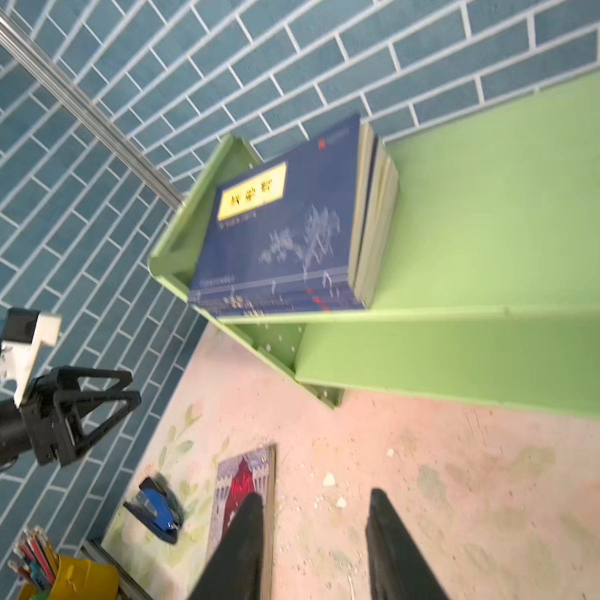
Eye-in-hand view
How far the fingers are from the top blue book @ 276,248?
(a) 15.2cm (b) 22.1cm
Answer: (b) 22.1cm
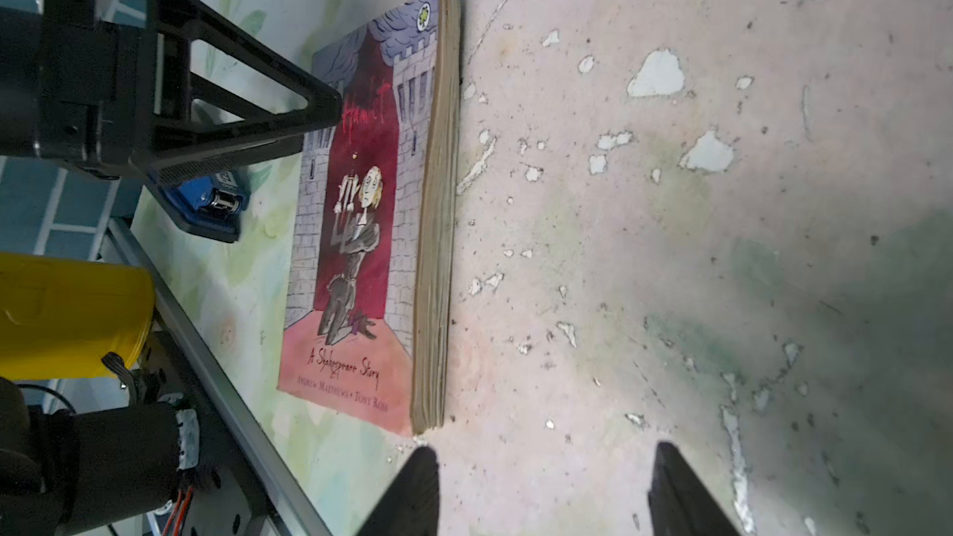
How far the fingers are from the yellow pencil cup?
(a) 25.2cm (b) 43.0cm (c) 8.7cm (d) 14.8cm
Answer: (b) 43.0cm
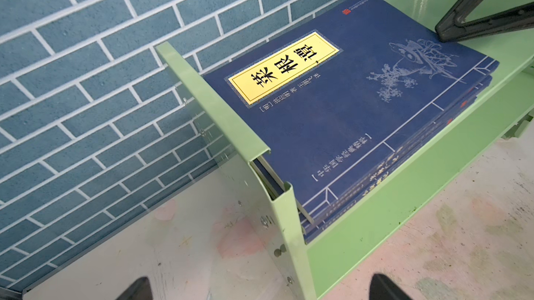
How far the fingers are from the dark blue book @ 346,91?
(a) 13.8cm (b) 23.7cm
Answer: (a) 13.8cm
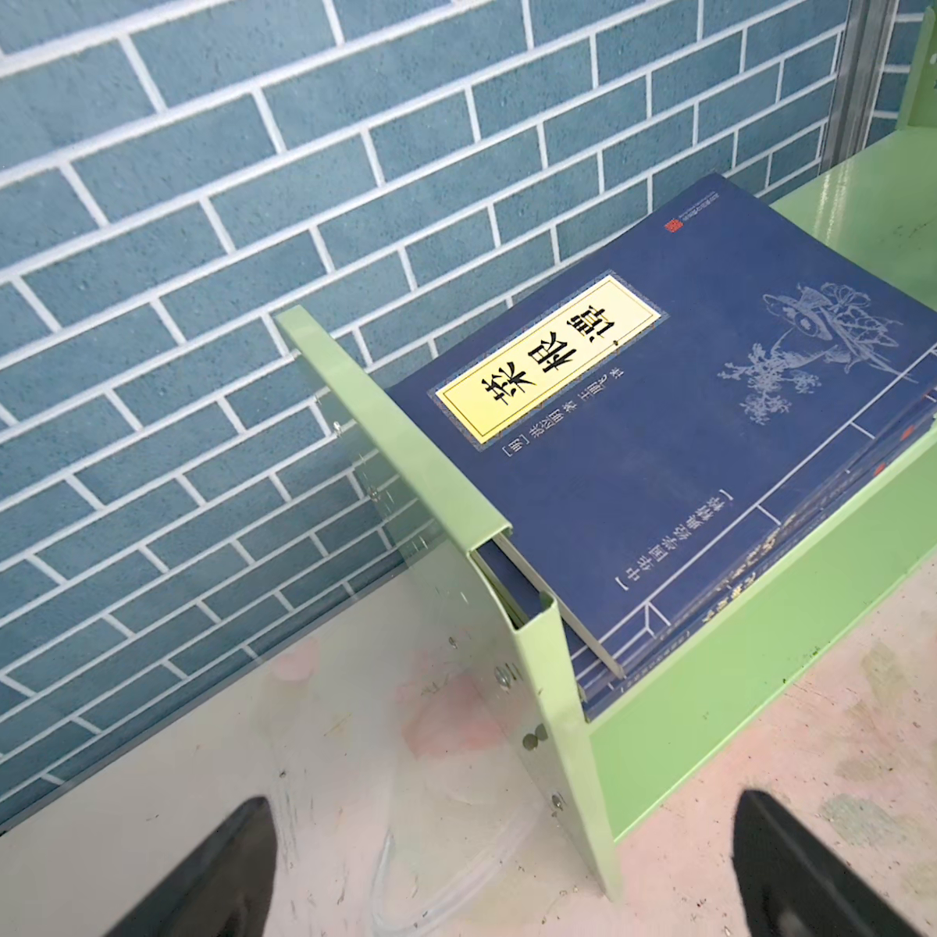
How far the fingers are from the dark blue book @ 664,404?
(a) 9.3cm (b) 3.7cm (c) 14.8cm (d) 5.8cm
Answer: (c) 14.8cm
